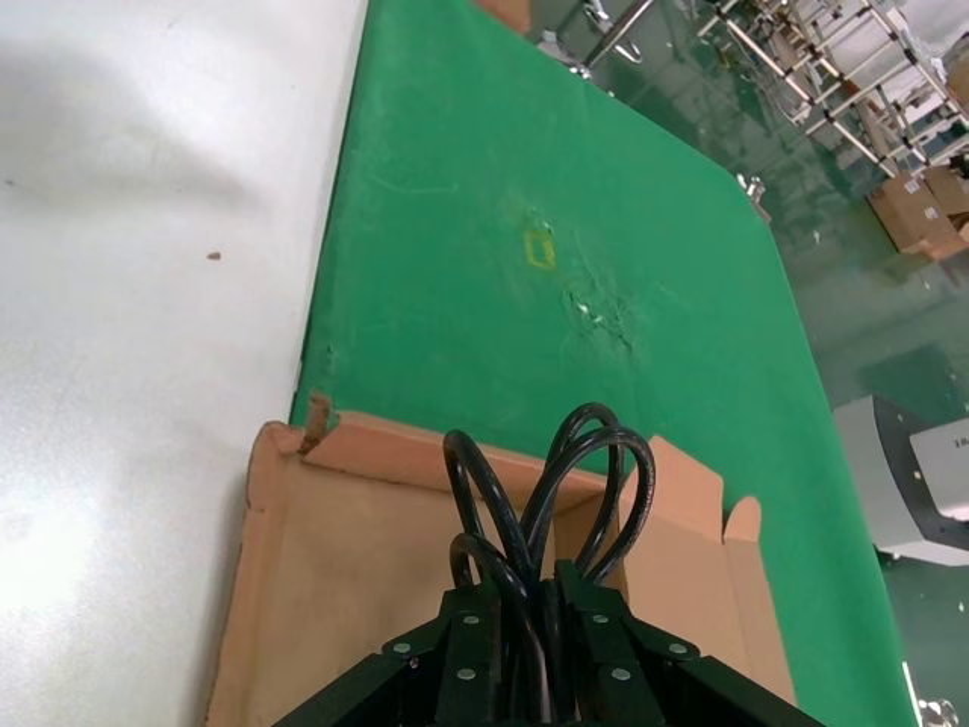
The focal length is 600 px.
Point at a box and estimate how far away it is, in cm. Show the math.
Position in the image: (910, 212)
Endpoints: (889, 181), (932, 247)
Size in pixels = sqrt((932 - 889)^2 + (247 - 181)^2) = 79 px
Physical size ≈ 57.3 cm
Distance = focal length * physical size / size in pixels = 600 * 57.3 / 79 = 435.2 cm
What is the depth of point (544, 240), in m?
0.510
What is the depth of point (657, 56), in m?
3.340
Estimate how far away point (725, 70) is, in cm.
387.6
